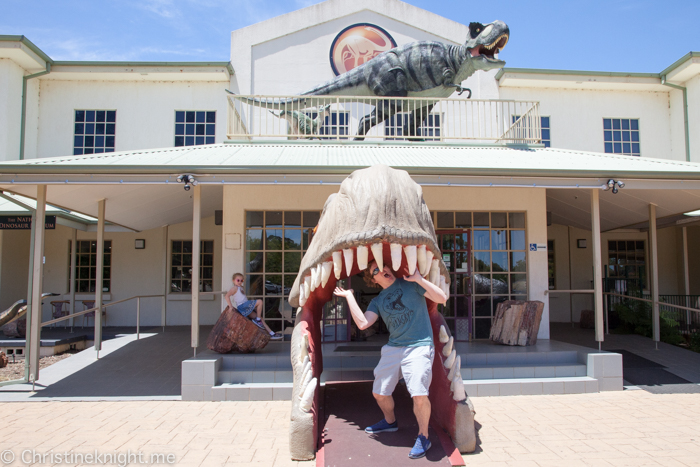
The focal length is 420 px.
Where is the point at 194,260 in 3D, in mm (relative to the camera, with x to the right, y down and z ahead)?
(-2029, 352, 5527)

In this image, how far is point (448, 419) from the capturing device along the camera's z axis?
363 centimetres

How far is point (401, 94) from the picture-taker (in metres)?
9.31

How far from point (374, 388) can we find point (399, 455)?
0.53 metres

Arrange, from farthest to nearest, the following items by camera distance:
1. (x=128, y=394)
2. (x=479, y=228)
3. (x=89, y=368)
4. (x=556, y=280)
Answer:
(x=556, y=280)
(x=479, y=228)
(x=89, y=368)
(x=128, y=394)

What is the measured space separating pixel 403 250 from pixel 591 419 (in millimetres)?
3084

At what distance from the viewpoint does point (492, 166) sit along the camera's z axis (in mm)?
5965

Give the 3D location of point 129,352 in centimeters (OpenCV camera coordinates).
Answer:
(-390, 210, 749)

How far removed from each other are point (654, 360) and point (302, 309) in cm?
618

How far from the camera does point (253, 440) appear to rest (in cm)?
392

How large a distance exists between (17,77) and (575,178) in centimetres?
1358

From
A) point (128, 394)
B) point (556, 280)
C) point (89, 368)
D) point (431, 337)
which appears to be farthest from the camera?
point (556, 280)

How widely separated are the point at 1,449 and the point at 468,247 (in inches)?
256

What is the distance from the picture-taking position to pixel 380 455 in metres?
3.24

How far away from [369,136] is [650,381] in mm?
5996

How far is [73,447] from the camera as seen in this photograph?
3.74 metres

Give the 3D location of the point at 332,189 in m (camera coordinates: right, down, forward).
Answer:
(-0.30, -0.76, 7.31)

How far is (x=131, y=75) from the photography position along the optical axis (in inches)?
471

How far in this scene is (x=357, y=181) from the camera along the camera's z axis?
10.4ft

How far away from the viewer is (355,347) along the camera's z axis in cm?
644

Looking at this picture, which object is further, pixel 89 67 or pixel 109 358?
pixel 89 67

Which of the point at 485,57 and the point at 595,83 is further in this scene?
the point at 595,83
